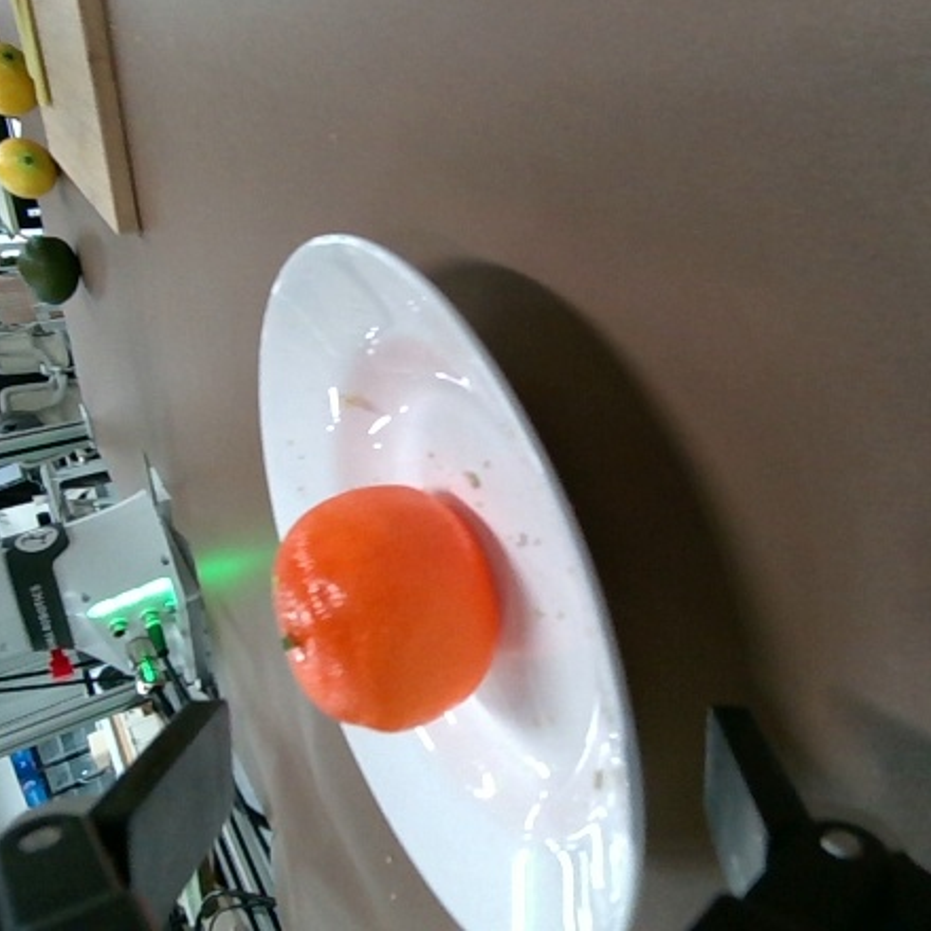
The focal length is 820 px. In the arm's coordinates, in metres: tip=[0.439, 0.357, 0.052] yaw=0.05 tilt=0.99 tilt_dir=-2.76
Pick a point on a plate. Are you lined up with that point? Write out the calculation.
Plate: pixel (508, 798)
Going straight down, the gripper lands at: (651, 638)
Gap right in the picture ≈ -0.044 m
Gap up in the picture ≈ -0.081 m
Picture right, in the arm's axes = (cos(yaw), sin(yaw)) = (cos(0.05), sin(0.05)) = (0.999, 0.050)
Picture up, in the arm's axes = (-sin(yaw), cos(yaw)) = (-0.050, 0.999)
Move = gap right · picture right + gap up · picture up = -0.044 · (0.999, 0.050) + (-0.081) · (-0.050, 0.999) = (-0.040, -0.083) m
Target = tip + move = (0.439, 0.357) + (-0.040, -0.083) = (0.399, 0.274) m
Length of the move = √((-0.040)² + (-0.083)²) = 0.092 m
Lined up (within 0.02 m)? 0.092 ≥ 0.02, so no
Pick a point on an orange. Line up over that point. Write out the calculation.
Orange: pixel (386, 597)
Going straight down, the gripper lands at: (651, 638)
Gap right in the picture ≈ -0.059 m
Gap up in the picture ≈ -0.005 m, ignoring height (the point only appears above the landing spot because of the viewpoint)
Picture right, in the arm's axes = (cos(yaw), sin(yaw)) = (cos(0.05), sin(0.05)) = (0.999, 0.050)
Picture up, in the arm's axes = (-sin(yaw), cos(yaw)) = (-0.050, 0.999)
Move = gap right · picture right + gap up · picture up = -0.059 · (0.999, 0.050) + (-0.005) · (-0.050, 0.999) = (-0.059, -0.008) m
Target = tip + move = (0.439, 0.357) + (-0.059, -0.008) = (0.380, 0.349) m
Length of the move = √((-0.059)² + (-0.008)²) = 0.060 m
Lined up to begin with (within 0.02 m)? 0.060 ≥ 0.02, so no
